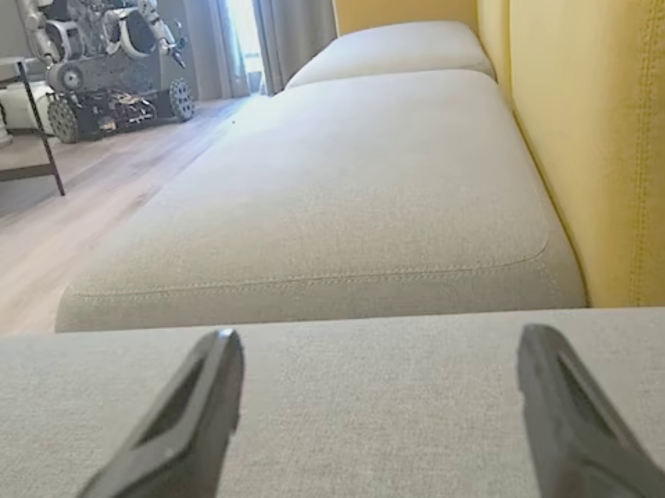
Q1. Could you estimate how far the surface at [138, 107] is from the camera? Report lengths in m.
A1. roughly 3.455 m

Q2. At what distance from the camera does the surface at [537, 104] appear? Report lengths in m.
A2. roughly 1.011 m

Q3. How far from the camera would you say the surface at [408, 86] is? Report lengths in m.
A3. roughly 1.432 m

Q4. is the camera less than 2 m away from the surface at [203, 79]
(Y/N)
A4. N

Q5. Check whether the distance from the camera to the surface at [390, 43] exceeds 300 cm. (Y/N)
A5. N

